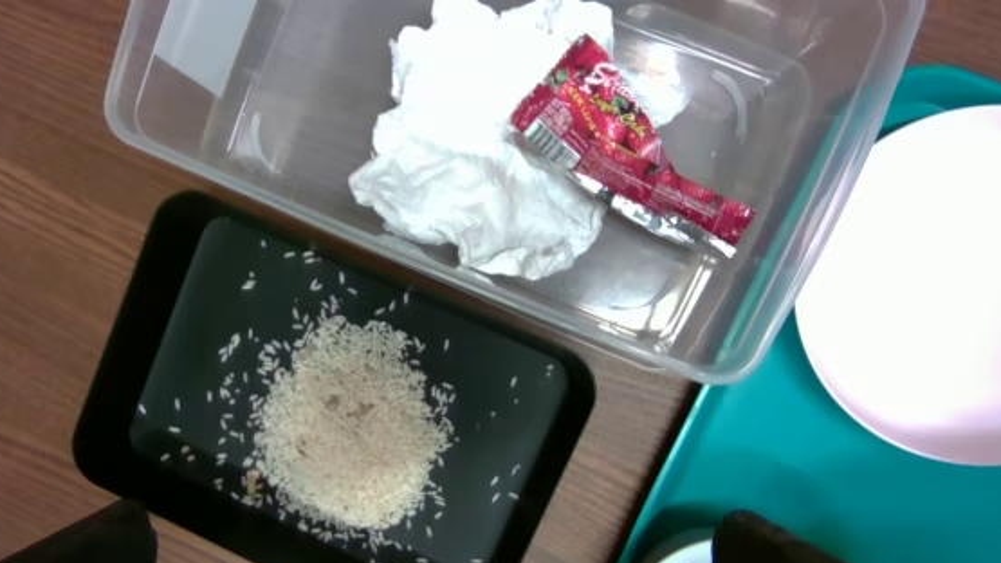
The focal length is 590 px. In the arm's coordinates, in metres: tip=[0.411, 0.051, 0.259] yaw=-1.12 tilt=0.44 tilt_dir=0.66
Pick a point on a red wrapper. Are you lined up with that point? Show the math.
Red wrapper: pixel (581, 119)
Going straight down, the gripper lands at: (477, 373)
Error right in the image ~ 0.055 m
Error up in the image ~ 0.141 m
Image right, in the arm's axes = (cos(yaw), sin(yaw)) = (cos(-1.12), sin(-1.12)) = (0.436, -0.900)
Image up, in the arm's axes = (-sin(yaw), cos(yaw)) = (0.900, 0.436)
Move = error right * image right + error up * image up = 0.055 * (0.436, -0.900) + 0.141 * (0.900, 0.436) = (0.151, 0.012) m
Goal = tip + move = (0.411, 0.051) + (0.151, 0.012) = (0.562, 0.063) m
Distance to move = sqrt(0.151**2 + 0.012**2) = 0.151 m
Lined up (within 0.02 m)? 0.151 >= 0.02, so no
